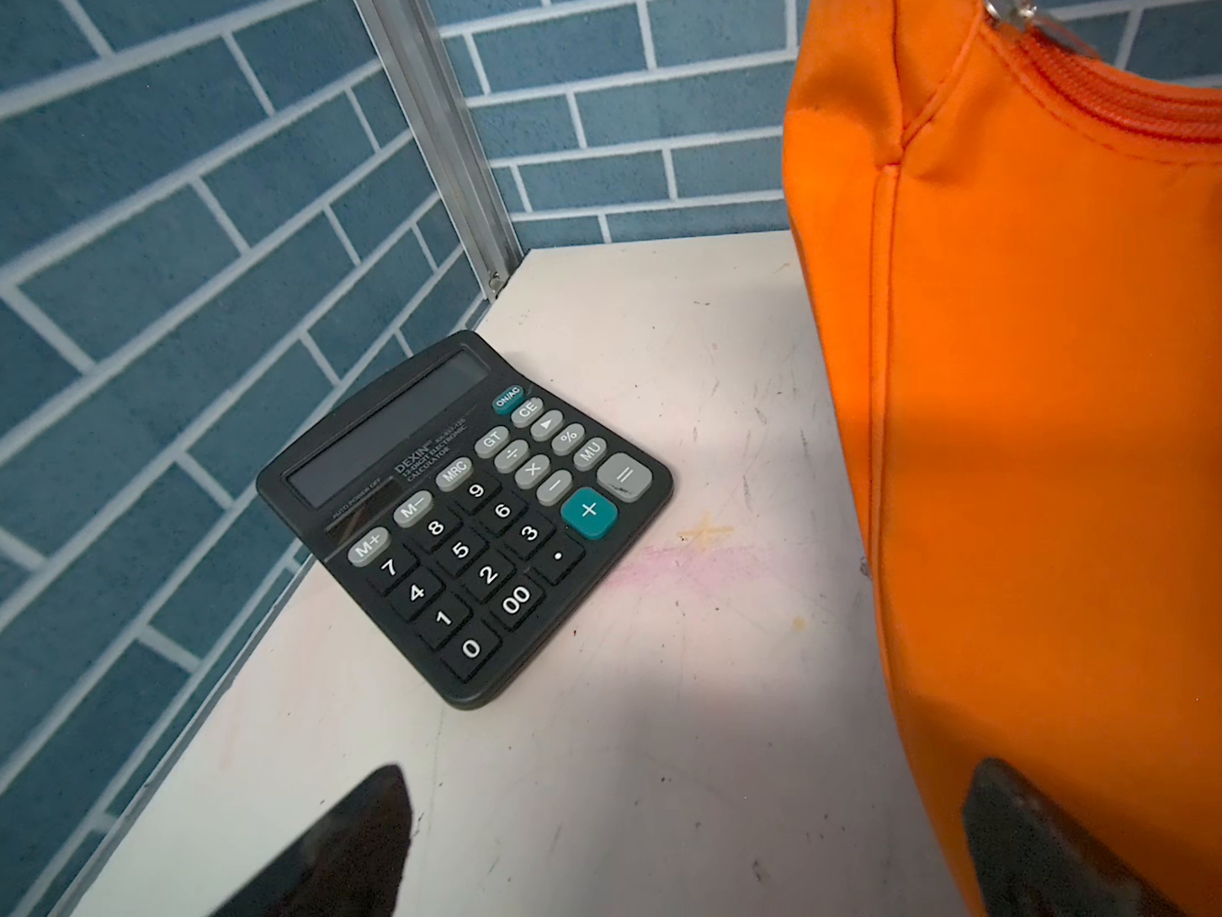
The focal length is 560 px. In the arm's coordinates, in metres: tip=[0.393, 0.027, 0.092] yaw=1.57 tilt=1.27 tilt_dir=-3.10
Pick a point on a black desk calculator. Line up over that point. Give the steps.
Black desk calculator: pixel (459, 519)
Spot straight below the gripper: (729, 880)
Offset right in the picture ≈ -0.105 m
Offset up in the picture ≈ 0.117 m
Picture right, in the arm's axes = (cos(yaw), sin(yaw)) = (cos(1.57), sin(1.57)) = (0.001, 1.000)
Picture up, in the arm's axes = (-sin(yaw), cos(yaw)) = (-1.000, 0.001)
Move = offset right * picture right + offset up * picture up = -0.105 * (0.001, 1.000) + 0.117 * (-1.000, 0.001) = (-0.117, -0.105) m
New position = tip + move = (0.393, 0.027) + (-0.117, -0.105) = (0.276, -0.078) m
Length of the move = sqrt((-0.117)^2 + (-0.105)^2) = 0.157 m
Lined up to begin with (within 0.02 m)? 0.157 >= 0.02, so no
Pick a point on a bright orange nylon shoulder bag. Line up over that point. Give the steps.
Bright orange nylon shoulder bag: pixel (1166, 431)
Spot straight below the gripper: (729, 880)
Offset right in the picture ≈ 0.110 m
Offset up in the picture ≈ 0.060 m
Picture right, in the arm's axes = (cos(yaw), sin(yaw)) = (cos(1.57), sin(1.57)) = (0.001, 1.000)
Picture up, in the arm's axes = (-sin(yaw), cos(yaw)) = (-1.000, 0.001)
Move = offset right * picture right + offset up * picture up = 0.110 * (0.001, 1.000) + 0.060 * (-1.000, 0.001) = (-0.060, 0.110) m
New position = tip + move = (0.393, 0.027) + (-0.060, 0.110) = (0.333, 0.137) m
Length of the move = sqrt((-0.060)^2 + 0.110^2) = 0.125 m
Lined up to begin with (within 0.02 m)? 0.125 >= 0.02, so no
